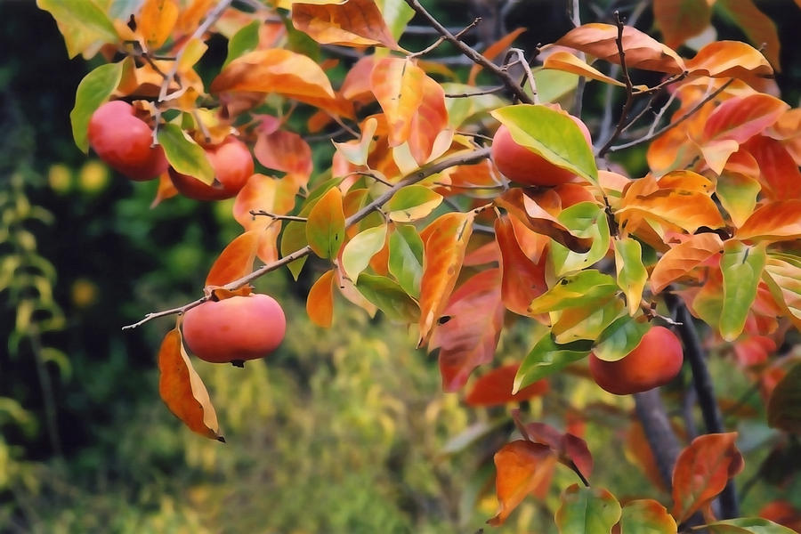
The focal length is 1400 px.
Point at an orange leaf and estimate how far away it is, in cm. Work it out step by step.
Pixel: (440, 265)
Endpoints: (421, 345), (455, 214)
Span in the image = sqrt((455 - 421)^2 + (345 - 214)^2) = 135 px
Actual span: about 9.6 cm
Depth = focal length * actual span / span in the image = 1400 * 9.6 / 135 = 99.6 cm
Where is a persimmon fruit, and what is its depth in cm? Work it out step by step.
Pixel: (235, 328)
Endpoints: (183, 335), (286, 321)
Span in the image = sqrt((286 - 183)^2 + (335 - 321)^2) = 104 px
Actual span: about 7.2 cm
Depth = focal length * actual span / span in the image = 1400 * 7.2 / 104 = 96.9 cm
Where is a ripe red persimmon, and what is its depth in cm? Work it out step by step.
Pixel: (529, 160)
Endpoints: (492, 156), (575, 174)
Span in the image = sqrt((575 - 492)^2 + (174 - 156)^2) = 85 px
Actual span: about 5.9 cm
Depth = focal length * actual span / span in the image = 1400 * 5.9 / 85 = 97.2 cm
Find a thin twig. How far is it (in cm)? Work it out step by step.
Pixel: (349, 221)
Endpoints: (122, 327), (488, 149)
Span in the image = sqrt((488 - 122)^2 + (327 - 149)^2) = 407 px
Actual span: about 29.8 cm
Depth = focal length * actual span / span in the image = 1400 * 29.8 / 407 = 102.5 cm
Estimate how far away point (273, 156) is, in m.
1.254
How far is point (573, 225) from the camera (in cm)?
93.1
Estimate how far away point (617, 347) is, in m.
0.964
